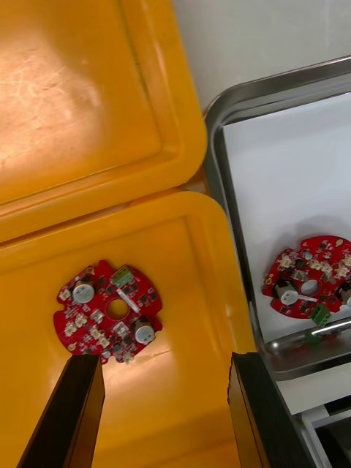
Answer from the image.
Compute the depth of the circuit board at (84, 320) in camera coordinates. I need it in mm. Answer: 237 mm.
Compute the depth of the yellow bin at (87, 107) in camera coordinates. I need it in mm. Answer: 215 mm.
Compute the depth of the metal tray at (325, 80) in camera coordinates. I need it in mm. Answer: 202 mm.
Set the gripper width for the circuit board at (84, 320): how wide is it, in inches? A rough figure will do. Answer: 4 in.
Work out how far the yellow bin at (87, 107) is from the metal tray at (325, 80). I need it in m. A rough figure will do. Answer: 0.17 m.
